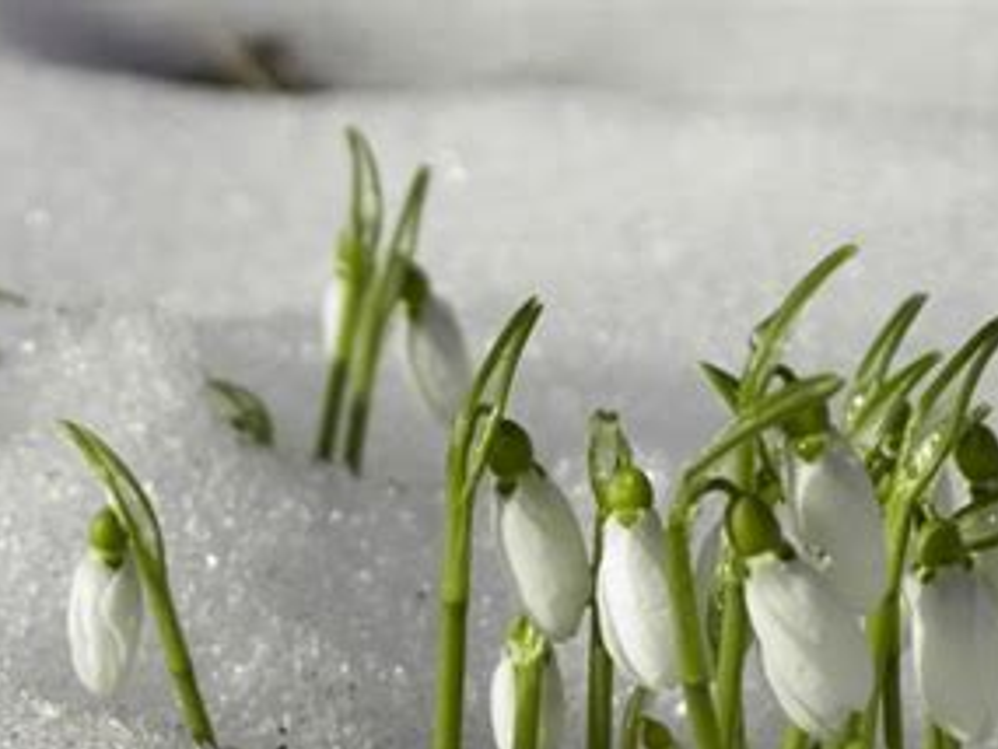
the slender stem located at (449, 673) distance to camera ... 516mm.
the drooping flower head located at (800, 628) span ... 27mm.
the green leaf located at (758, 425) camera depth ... 459mm.
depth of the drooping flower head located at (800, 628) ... 469mm.
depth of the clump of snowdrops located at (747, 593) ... 471mm.
